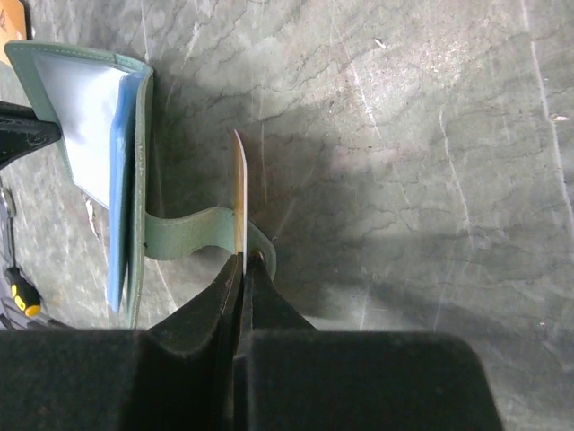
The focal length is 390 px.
point (308, 194) further from lens than point (388, 93)
Yes.
Depth estimate for point (487, 50), please.
0.094 metres.
Could you check if point (547, 54) is closer to the camera than 0.05 metres?
No.
